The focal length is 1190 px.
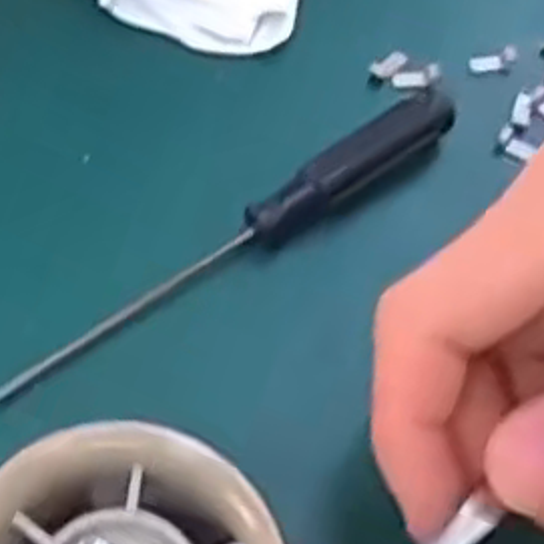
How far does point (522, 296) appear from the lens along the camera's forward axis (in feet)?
0.71

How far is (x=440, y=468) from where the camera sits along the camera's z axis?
22.8 cm

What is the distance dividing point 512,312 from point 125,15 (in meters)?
0.16

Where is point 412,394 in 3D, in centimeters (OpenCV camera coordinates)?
(2.5, 2.2, 22.3)

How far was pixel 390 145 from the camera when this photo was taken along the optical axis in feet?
0.98

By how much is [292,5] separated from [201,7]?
2.5cm

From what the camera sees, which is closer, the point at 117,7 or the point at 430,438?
the point at 430,438

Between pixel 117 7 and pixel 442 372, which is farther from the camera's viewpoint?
pixel 117 7

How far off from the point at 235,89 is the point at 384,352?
0.12 m

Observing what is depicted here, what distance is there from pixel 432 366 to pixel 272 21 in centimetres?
13.2

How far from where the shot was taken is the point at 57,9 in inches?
12.87

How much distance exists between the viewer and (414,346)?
0.22 m

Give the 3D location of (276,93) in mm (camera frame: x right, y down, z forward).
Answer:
(1, -49, 326)

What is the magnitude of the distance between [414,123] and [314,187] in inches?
1.26

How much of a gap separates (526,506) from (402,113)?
115mm

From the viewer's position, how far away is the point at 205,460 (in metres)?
0.22

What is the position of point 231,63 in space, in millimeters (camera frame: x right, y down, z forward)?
(-11, -57, 324)

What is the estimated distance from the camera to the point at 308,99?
0.33 metres

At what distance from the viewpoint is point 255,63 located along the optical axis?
0.33 meters

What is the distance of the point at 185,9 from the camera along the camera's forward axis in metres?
0.32
